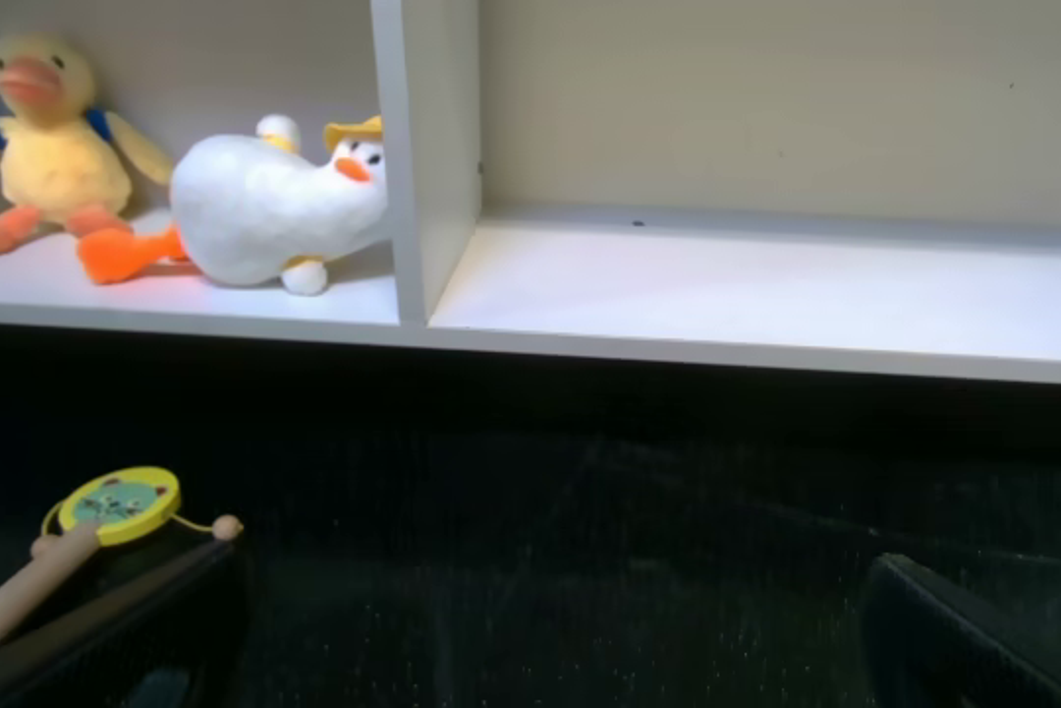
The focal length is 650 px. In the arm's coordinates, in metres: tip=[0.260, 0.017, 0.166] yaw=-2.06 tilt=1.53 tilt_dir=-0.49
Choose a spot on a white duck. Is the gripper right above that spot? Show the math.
White duck: at (276, 215)
Where the gripper would land: below the image
Gap right in the image ≈ -0.141 m
Gap up in the image ≈ 0.231 m
Image right, in the arm's axes = (cos(yaw), sin(yaw)) = (cos(-2.06), sin(-2.06)) = (-0.470, -0.883)
Image up, in the arm's axes = (-sin(yaw), cos(yaw)) = (0.883, -0.470)
Move = gap right × image right + gap up × image up = -0.141 × (-0.470, -0.883) + 0.231 × (0.883, -0.470) = (0.270, 0.016) m
Target = tip + move = (0.260, 0.017) + (0.270, 0.016) = (0.530, 0.033) m
Length of the move = √(0.270² + 0.016²) = 0.270 m
Lined up (within 0.02 m)? 0.270 ≥ 0.02, so no
